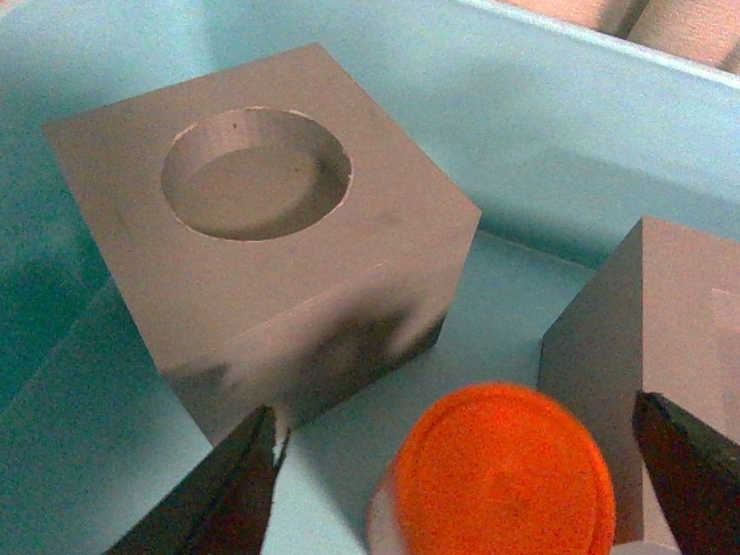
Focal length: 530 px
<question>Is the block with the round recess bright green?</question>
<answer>No, it's greyish brown.</answer>
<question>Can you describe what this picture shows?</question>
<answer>Two grey-brown blocks and a round object with a bright orange-red top sit in a light blue container, with dark gripper fingertips at the bottom edge.</answer>
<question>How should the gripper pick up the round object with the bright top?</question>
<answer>Close the fingers gently around its sides, keeping clear of the neighbouring block.</answer>
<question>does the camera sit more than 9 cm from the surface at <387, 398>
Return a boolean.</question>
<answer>True</answer>
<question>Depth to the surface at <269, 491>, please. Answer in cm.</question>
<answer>9.5 cm</answer>
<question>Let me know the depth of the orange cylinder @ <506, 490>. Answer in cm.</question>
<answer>10.4 cm</answer>
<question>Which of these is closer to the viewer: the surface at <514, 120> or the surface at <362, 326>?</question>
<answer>The surface at <362, 326></answer>
